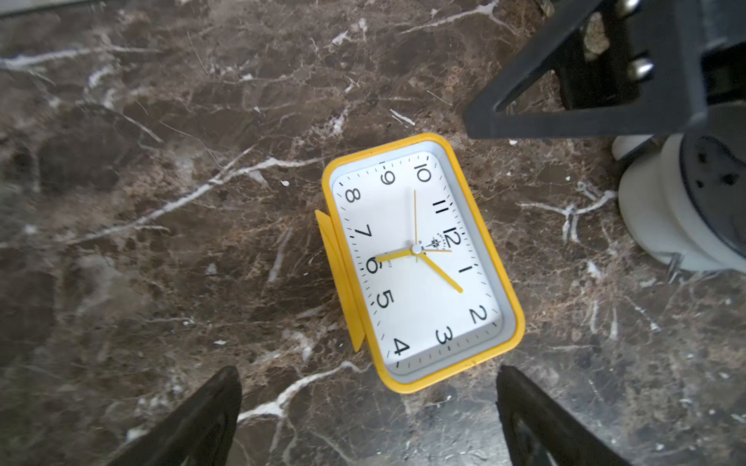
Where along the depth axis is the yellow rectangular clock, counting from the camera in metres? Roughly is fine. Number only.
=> 0.17
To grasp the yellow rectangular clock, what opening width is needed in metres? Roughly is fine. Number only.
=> 0.11
